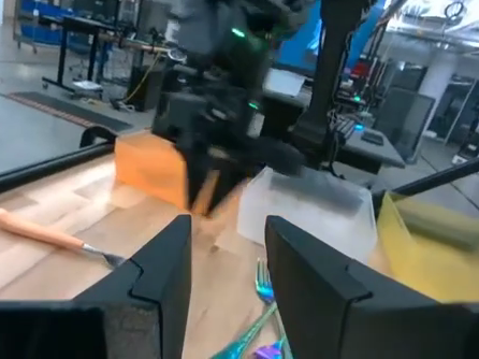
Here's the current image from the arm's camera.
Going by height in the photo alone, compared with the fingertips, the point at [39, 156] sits higher.
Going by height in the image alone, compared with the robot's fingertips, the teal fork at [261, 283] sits lower.
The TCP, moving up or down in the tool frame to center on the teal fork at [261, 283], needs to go 20.9 cm down.
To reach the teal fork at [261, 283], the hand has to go right.
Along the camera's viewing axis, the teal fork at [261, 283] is 40.6 cm out.
